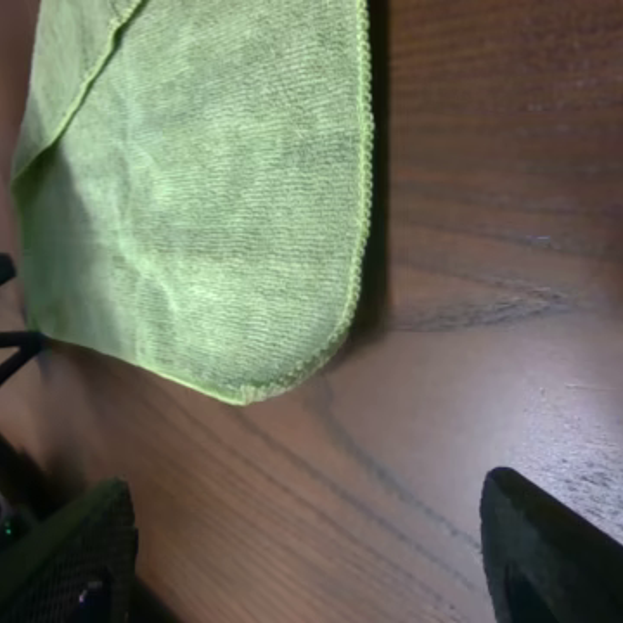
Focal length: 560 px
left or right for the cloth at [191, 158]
Left, I think.
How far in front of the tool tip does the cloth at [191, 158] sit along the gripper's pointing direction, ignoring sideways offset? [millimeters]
Roughly 171 mm.
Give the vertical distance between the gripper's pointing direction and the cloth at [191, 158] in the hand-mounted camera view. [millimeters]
It's 30 mm up.
